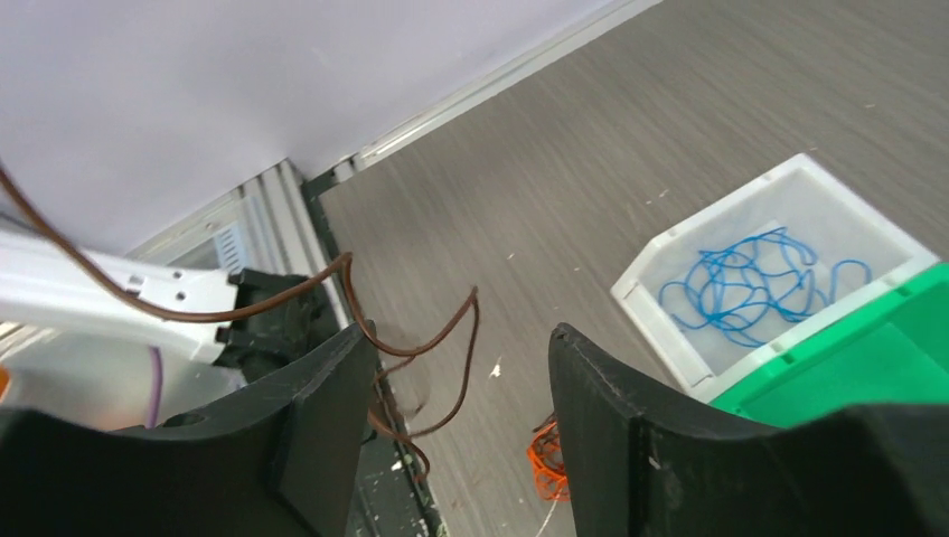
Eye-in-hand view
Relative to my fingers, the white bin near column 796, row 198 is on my right.
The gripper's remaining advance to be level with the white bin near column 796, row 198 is 218 mm.
